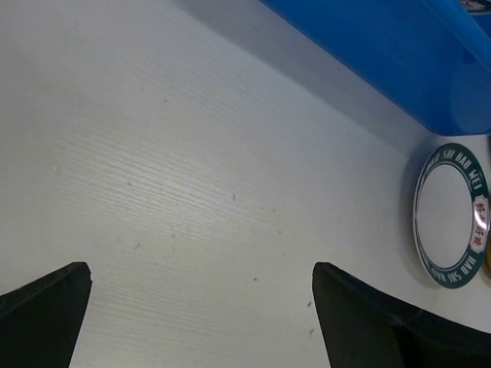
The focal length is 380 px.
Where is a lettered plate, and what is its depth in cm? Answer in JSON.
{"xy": [450, 201], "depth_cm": 48.5}
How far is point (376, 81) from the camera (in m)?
0.389
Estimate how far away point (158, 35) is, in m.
0.279
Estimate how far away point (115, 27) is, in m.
0.262
